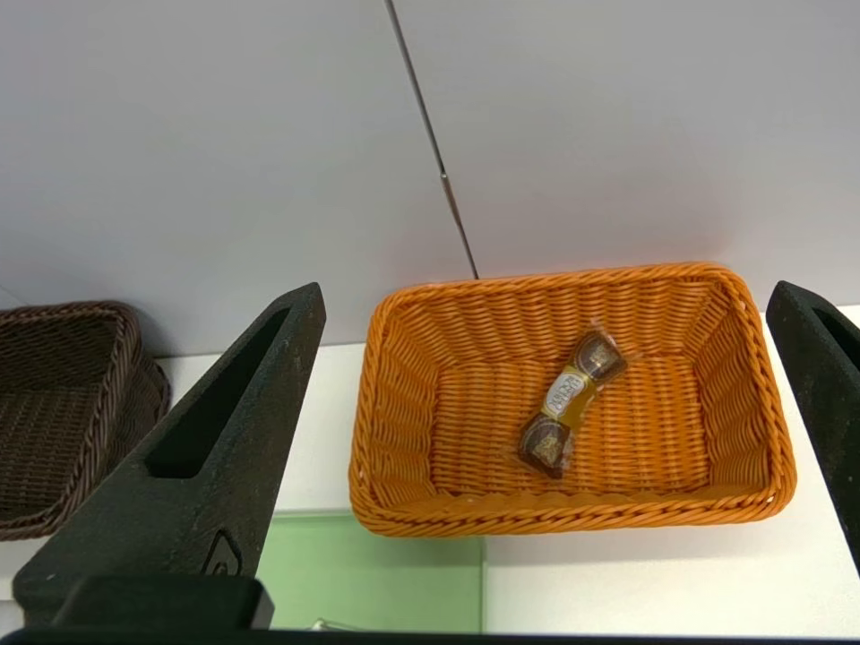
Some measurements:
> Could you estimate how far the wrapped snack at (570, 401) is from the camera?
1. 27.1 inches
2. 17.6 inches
2.
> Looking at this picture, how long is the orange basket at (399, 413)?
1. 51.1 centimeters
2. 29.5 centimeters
2.
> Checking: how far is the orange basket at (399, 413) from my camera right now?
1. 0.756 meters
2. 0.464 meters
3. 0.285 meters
2.
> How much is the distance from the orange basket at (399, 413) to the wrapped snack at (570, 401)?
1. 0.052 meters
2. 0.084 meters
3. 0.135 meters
3.
